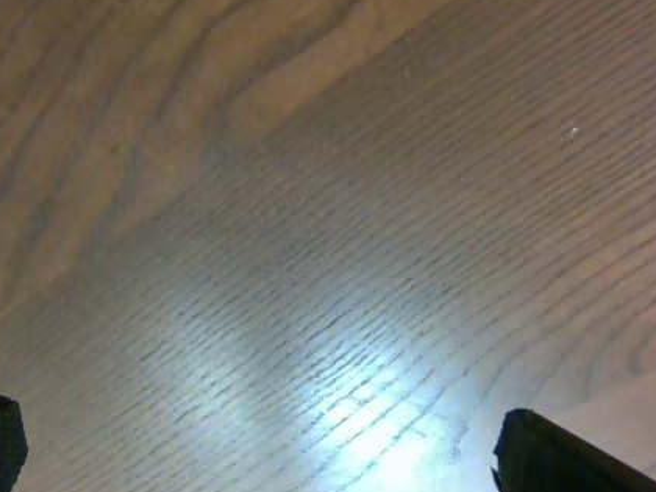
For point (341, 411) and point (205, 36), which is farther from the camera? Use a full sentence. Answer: Measured from the camera, the farther of point (341, 411) and point (205, 36) is point (341, 411).
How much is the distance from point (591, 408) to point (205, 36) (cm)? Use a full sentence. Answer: The 3D distance between point (591, 408) and point (205, 36) comes to 22.6 centimeters.
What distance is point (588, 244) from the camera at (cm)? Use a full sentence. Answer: The depth of point (588, 244) is 21.6 centimeters.
